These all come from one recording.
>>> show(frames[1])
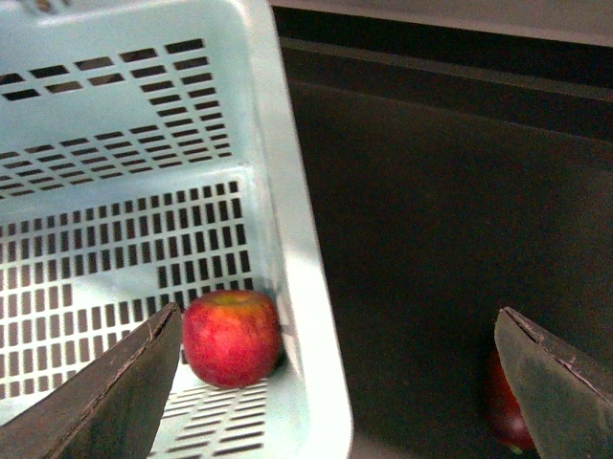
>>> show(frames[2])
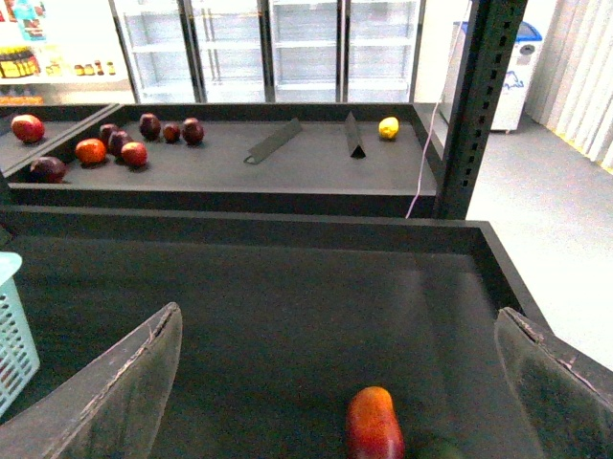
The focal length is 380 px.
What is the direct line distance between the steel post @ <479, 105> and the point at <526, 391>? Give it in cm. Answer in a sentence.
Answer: A straight line from the steel post @ <479, 105> to the point at <526, 391> would be 66.1 centimeters long.
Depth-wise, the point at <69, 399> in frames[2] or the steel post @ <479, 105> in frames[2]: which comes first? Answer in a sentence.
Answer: Of the two, the point at <69, 399> in frames[2] and the steel post @ <479, 105> in frames[2], the one nearest the camera is the point at <69, 399> in frames[2].
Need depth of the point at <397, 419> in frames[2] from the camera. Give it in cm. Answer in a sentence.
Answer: The camera is separated from the point at <397, 419> in frames[2] by 48.0 centimeters.
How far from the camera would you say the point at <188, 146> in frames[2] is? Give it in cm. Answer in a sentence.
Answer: As far as I can tell, the point at <188, 146> in frames[2] is 129.0 centimeters from the camera.
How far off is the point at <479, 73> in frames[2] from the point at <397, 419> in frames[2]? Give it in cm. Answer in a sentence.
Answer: As the crow flies, the point at <397, 419> in frames[2] to the point at <479, 73> in frames[2] is 54.1 centimeters.
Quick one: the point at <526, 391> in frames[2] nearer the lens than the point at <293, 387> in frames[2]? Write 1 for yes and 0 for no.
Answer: 1
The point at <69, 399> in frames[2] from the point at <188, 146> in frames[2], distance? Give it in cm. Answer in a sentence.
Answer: The estimated distance from the point at <188, 146> in frames[2] to the point at <69, 399> in frames[2] is 131.8 centimeters.
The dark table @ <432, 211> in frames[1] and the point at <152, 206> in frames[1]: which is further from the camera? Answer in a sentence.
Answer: Of the dark table @ <432, 211> in frames[1] and the point at <152, 206> in frames[1], the one farther from the camera is the dark table @ <432, 211> in frames[1].
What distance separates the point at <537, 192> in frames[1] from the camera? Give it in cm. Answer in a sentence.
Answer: The depth of the point at <537, 192> in frames[1] is 52.6 centimeters.
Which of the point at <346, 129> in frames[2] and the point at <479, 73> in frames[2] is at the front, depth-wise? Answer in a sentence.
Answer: Out of the point at <346, 129> in frames[2] and the point at <479, 73> in frames[2], closest to the camera is the point at <479, 73> in frames[2].
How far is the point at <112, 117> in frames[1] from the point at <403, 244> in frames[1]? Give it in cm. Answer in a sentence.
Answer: From the point at <112, 117> in frames[1] to the point at <403, 244> in frames[1] it is 36.1 centimeters.
